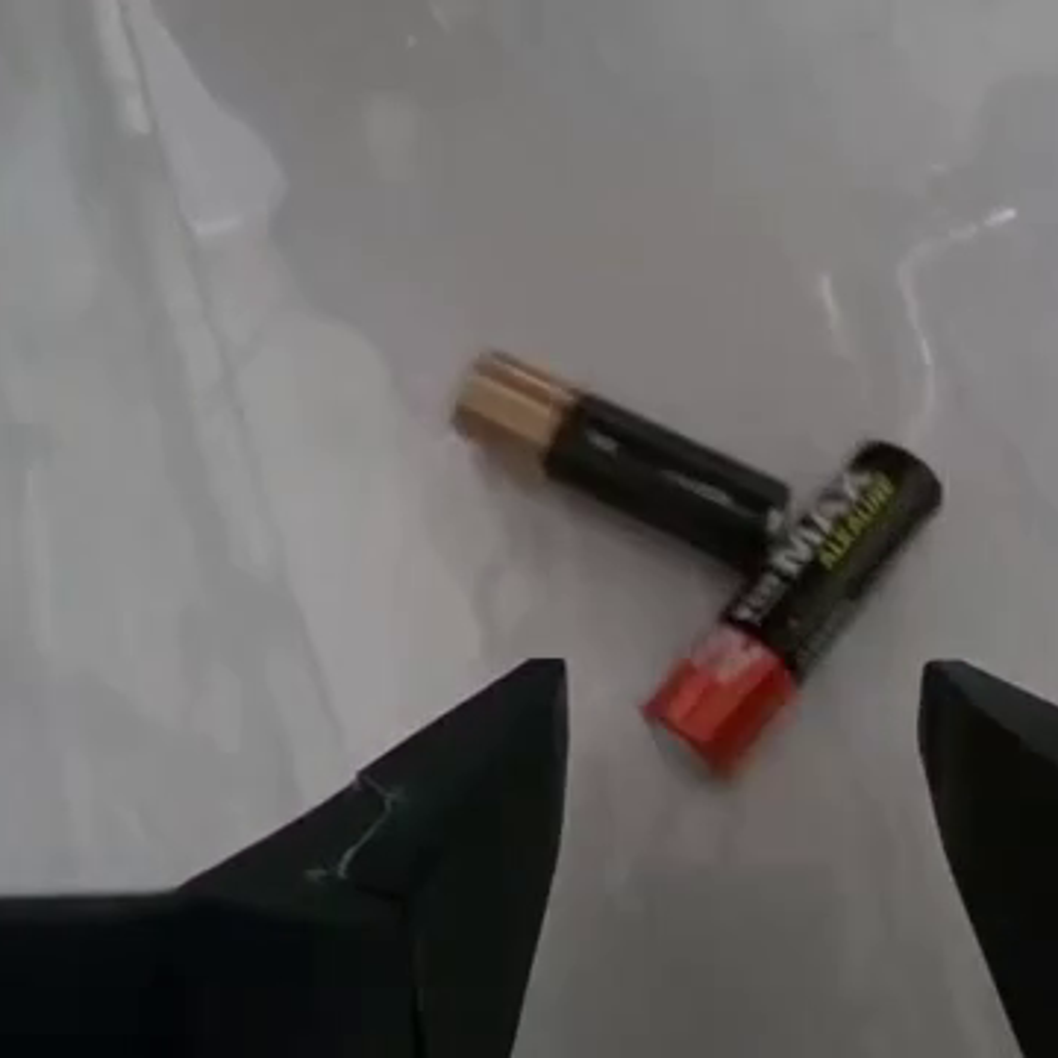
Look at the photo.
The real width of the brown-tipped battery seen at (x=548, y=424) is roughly 1.3 centimetres.
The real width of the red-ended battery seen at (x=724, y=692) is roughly 1.2 centimetres.
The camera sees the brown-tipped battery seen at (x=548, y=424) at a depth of 13.4 centimetres.
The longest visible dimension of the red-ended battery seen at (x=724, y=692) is 4.9 centimetres.
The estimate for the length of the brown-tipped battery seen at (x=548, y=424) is 4.9 centimetres.
